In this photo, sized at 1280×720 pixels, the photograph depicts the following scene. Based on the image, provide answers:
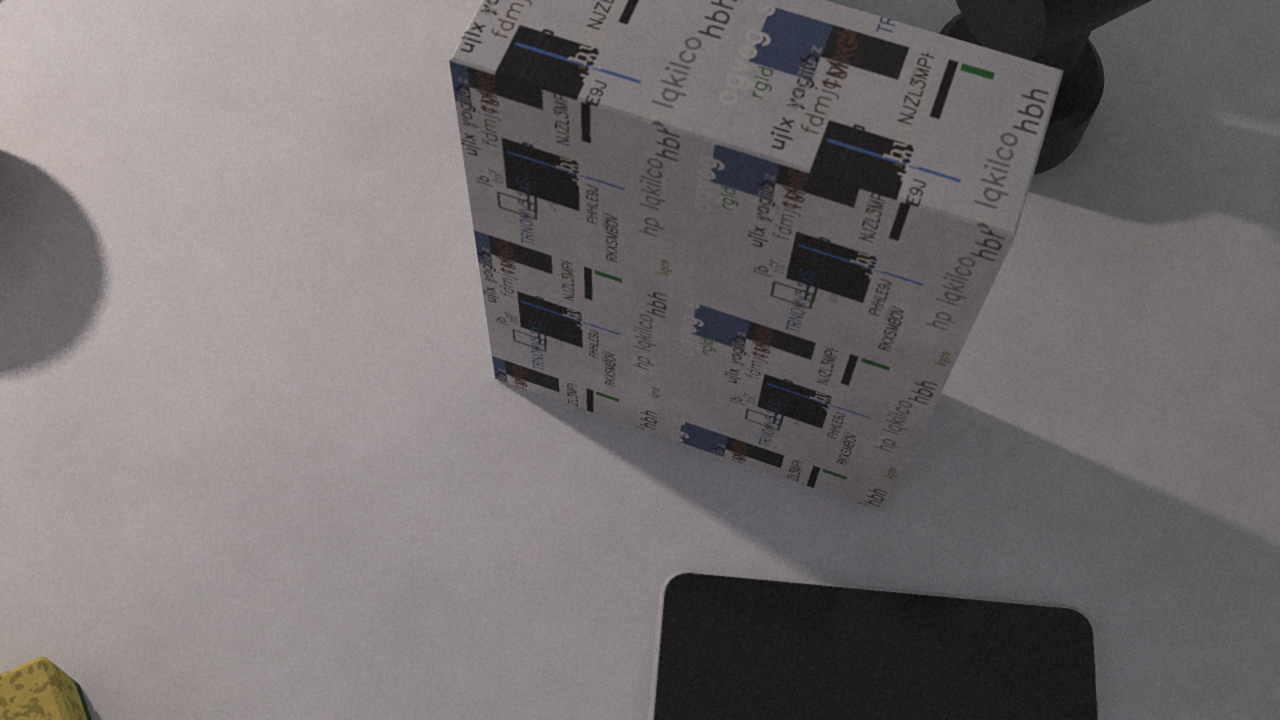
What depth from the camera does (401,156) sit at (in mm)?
624

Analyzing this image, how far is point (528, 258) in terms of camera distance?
0.482m

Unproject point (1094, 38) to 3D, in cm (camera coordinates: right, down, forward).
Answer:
(20.6, -14.6, 66.2)

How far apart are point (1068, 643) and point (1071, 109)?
0.719 ft

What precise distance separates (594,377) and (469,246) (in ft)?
0.321

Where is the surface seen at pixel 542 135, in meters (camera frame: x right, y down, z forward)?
(-0.028, -0.064, 0.416)

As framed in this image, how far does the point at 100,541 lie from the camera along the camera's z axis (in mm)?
542

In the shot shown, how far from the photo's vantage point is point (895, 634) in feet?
1.723

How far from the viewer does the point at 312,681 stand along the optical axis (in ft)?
1.708

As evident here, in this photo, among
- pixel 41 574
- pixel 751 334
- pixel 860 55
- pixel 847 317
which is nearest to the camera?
pixel 860 55

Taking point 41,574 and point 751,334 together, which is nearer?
point 751,334

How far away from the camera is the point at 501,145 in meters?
0.429

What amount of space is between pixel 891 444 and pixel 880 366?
0.052 metres

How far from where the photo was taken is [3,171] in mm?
616

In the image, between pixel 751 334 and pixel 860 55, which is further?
pixel 751 334

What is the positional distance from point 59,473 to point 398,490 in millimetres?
129

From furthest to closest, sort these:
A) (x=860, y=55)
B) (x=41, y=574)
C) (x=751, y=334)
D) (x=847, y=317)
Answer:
(x=41, y=574) > (x=751, y=334) > (x=847, y=317) > (x=860, y=55)

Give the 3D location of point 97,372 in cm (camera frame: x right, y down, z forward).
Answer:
(-21.3, 0.5, 57.4)

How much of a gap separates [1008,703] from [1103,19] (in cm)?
25.7

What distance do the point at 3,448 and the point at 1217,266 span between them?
1.612 ft

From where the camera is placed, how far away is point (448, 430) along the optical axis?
566mm

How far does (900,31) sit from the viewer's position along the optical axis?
1.340 ft

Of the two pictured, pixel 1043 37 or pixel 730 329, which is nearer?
pixel 730 329
